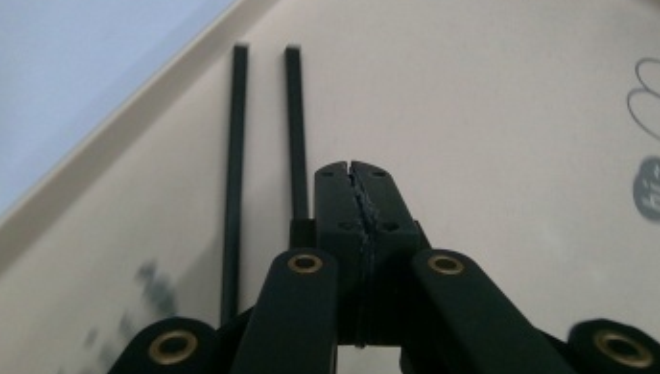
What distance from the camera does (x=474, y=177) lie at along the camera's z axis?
164 mm

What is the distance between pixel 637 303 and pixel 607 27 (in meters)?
0.137

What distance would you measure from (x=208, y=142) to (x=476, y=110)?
0.364 ft

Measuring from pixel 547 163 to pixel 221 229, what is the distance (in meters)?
0.131

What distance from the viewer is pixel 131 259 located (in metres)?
0.133

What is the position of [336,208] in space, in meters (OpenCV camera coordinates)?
(0.001, 0.004, 0.082)

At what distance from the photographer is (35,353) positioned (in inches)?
4.67

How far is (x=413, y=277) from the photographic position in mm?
69

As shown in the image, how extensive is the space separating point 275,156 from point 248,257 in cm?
3.9

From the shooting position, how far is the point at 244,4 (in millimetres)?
169

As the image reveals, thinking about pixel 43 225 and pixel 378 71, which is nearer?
pixel 43 225

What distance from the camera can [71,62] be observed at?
0.525 ft

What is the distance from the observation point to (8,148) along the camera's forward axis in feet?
0.468

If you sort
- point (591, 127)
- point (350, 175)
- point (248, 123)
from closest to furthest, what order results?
point (350, 175)
point (248, 123)
point (591, 127)

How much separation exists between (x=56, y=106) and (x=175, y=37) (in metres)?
0.054

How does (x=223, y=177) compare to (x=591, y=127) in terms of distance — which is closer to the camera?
(x=223, y=177)

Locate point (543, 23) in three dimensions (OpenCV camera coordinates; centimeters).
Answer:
(10.5, -8.0, 20.4)

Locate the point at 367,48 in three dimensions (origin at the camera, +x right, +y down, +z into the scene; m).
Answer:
(0.016, -0.061, 0.181)

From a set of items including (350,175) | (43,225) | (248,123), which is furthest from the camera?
(248,123)

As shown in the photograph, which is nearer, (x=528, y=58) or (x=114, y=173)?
(x=114, y=173)

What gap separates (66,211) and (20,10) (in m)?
0.098

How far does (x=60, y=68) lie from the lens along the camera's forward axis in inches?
6.23

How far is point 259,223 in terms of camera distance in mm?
144
